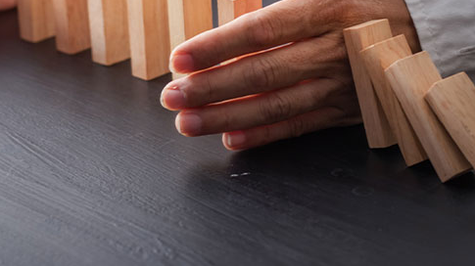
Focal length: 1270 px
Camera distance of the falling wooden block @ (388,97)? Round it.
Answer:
29in
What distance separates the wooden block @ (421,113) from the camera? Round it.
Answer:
28in
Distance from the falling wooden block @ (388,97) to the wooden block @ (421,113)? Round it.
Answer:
1in
